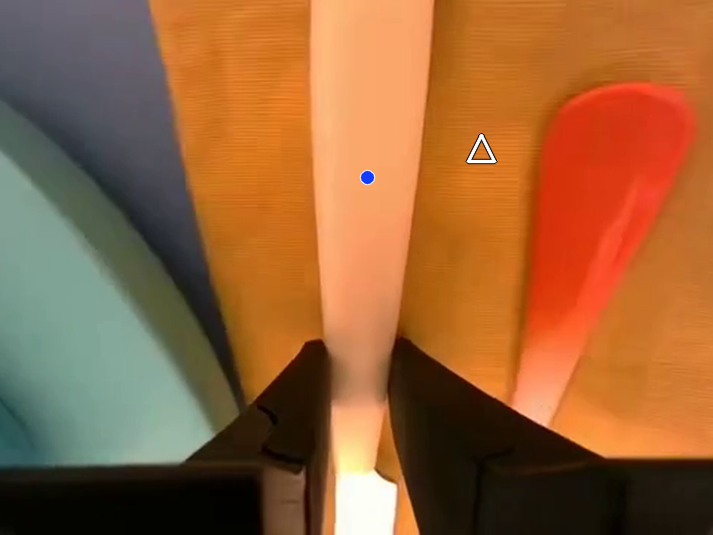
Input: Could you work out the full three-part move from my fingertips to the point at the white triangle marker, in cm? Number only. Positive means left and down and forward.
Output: -2.0, -4.7, -1.0
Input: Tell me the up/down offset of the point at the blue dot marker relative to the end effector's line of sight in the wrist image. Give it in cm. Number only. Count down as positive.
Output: -4.2
